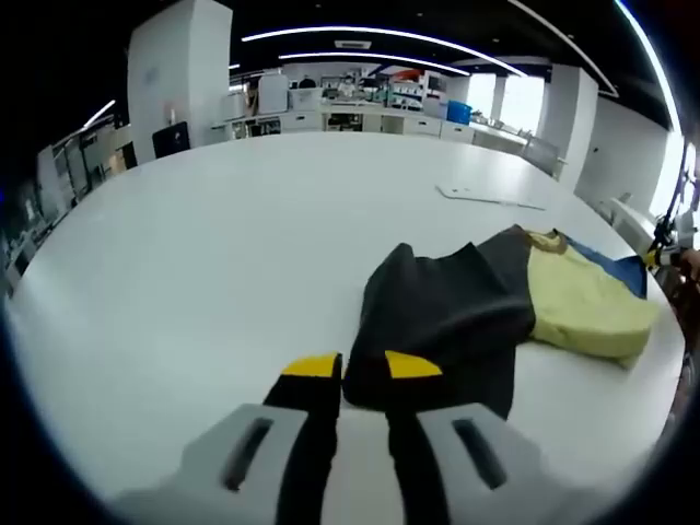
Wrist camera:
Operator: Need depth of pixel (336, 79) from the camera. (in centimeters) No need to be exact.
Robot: 452 cm
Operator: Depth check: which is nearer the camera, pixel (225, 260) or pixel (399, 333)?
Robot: pixel (399, 333)
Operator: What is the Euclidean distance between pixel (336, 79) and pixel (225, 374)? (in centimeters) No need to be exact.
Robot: 637 cm
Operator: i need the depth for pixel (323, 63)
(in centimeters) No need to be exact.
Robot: 425 cm
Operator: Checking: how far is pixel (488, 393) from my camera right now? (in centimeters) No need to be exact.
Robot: 13 cm
